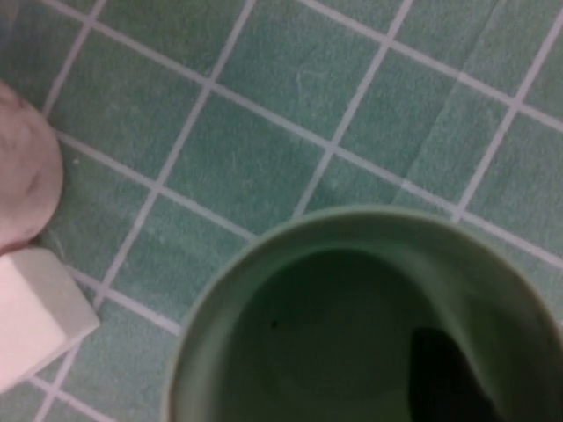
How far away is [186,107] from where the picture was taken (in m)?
0.213

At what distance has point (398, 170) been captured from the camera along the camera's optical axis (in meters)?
0.209

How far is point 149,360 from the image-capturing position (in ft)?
0.685

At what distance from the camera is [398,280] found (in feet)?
0.580

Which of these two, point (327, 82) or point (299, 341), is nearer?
point (299, 341)

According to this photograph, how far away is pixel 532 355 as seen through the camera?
0.117 m

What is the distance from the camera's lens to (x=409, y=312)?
175 millimetres

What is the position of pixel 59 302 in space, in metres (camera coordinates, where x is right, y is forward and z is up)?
(-0.075, 0.185, -0.029)

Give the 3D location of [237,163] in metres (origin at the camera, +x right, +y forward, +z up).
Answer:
(-0.015, 0.211, 0.022)

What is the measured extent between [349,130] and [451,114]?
0.040 m

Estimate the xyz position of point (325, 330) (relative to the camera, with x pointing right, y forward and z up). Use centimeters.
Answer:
(1.7, 17.8, -3.8)

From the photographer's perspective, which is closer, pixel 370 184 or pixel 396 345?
pixel 396 345

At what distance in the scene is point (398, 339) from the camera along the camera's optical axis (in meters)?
0.178

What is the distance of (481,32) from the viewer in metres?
0.210

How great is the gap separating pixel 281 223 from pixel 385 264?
49 millimetres

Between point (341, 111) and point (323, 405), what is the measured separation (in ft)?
0.363

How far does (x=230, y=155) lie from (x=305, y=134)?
1.23 inches

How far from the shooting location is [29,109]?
193 millimetres

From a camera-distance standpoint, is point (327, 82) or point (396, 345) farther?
point (327, 82)

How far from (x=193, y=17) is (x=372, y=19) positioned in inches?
2.80
